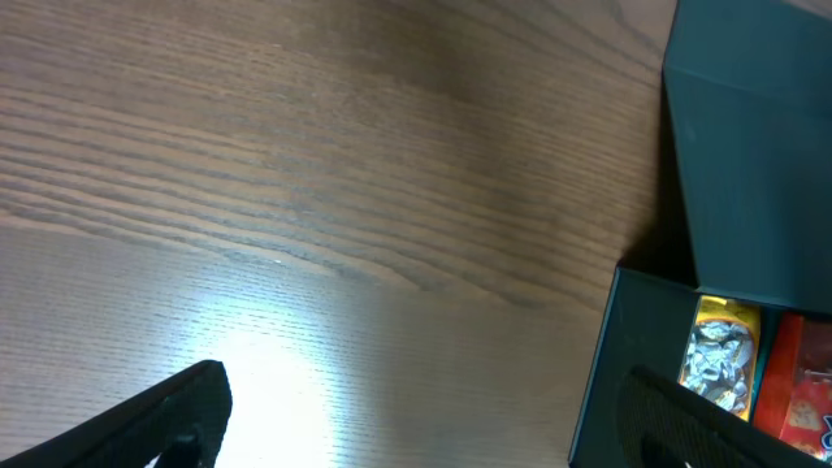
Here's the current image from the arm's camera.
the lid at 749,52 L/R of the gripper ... right
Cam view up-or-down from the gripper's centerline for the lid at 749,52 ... up
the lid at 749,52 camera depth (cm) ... 35.0
